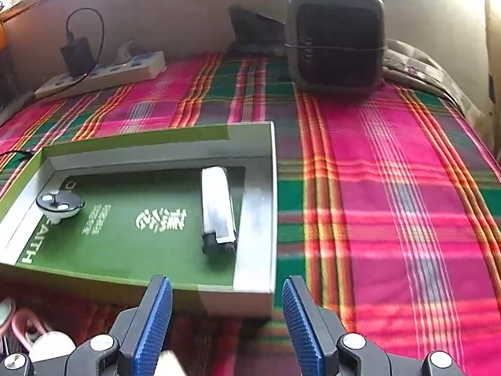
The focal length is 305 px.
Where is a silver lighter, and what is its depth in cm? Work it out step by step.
Location: (217, 209)
Edge pixels: (202, 211), (234, 210)
Size in the image = √((234 − 202)² + (211 − 210)²) = 32 px
Real size ≈ 2.2 cm
Distance from the camera = focal length × real size / size in the image = 305 × 2.2 / 32 = 21.0 cm
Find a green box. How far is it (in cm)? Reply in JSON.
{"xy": [255, 222], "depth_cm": 21.5}
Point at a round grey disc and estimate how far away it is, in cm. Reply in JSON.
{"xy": [60, 206], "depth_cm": 23.1}
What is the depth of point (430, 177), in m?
0.224
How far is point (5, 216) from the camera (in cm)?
23.1
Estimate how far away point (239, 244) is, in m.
0.204
